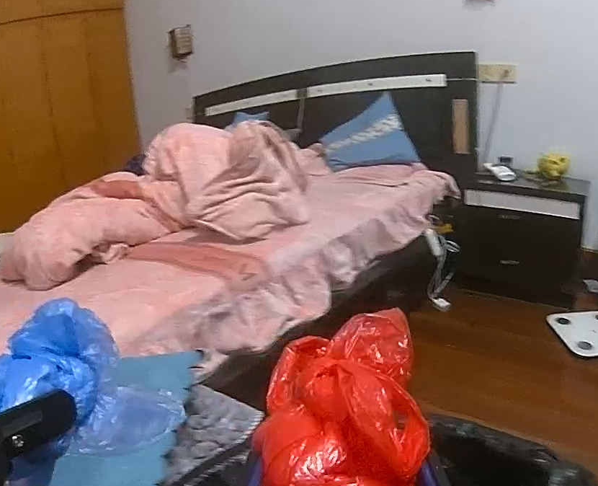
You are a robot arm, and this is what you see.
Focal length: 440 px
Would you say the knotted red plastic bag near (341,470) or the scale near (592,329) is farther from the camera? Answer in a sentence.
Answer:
Checking the knotted red plastic bag near (341,470) against the scale near (592,329), the farther from the camera turns out to be the scale.
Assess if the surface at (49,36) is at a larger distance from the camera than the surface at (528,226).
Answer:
Yes
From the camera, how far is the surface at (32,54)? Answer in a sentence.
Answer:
The camera sees the surface at (32,54) at a depth of 2.77 metres.
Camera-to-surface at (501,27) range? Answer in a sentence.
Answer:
The z-distance from the camera to the surface at (501,27) is 1.71 metres.
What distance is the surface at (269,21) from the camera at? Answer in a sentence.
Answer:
Looking through the camera, the surface at (269,21) is about 2.50 metres away.
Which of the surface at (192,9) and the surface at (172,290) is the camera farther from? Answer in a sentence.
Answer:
Comparing the surface at (172,290) and the surface at (192,9), the more distant object is the surface at (192,9).
